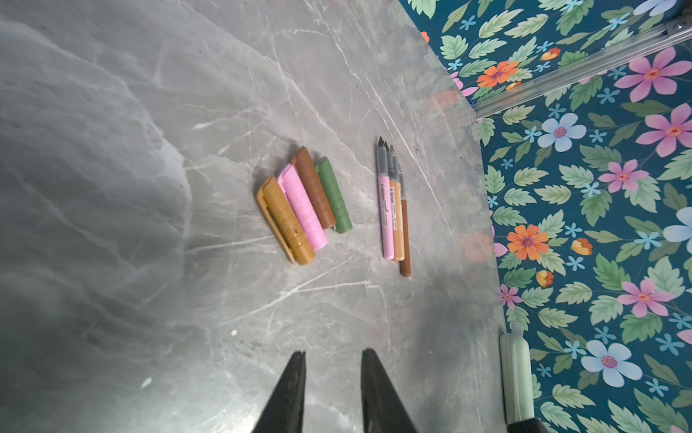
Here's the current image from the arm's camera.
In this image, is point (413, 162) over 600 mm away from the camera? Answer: No
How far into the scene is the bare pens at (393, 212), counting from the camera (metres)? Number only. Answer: 0.266
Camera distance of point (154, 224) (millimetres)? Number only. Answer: 113
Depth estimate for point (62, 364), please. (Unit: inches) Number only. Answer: 3.4
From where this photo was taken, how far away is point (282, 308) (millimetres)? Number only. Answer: 158
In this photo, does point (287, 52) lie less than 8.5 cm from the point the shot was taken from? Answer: No
